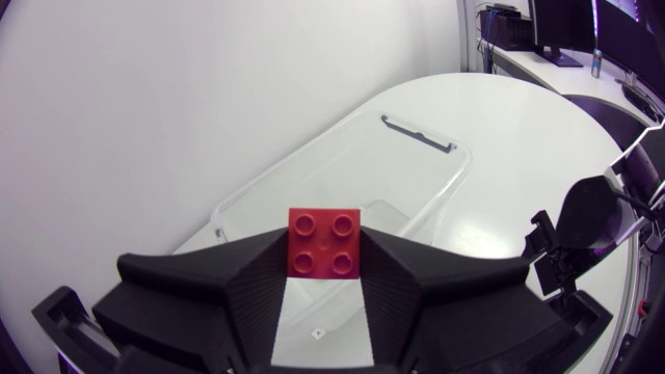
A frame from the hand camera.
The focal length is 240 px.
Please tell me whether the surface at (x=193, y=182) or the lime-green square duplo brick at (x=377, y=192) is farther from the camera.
There isn't a lime-green square duplo brick in this view.

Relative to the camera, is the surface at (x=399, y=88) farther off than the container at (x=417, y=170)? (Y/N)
Y

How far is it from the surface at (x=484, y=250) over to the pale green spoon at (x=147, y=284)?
I'd need a view that shows the pale green spoon, and this one doesn't.

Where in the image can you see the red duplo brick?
(x=324, y=241)

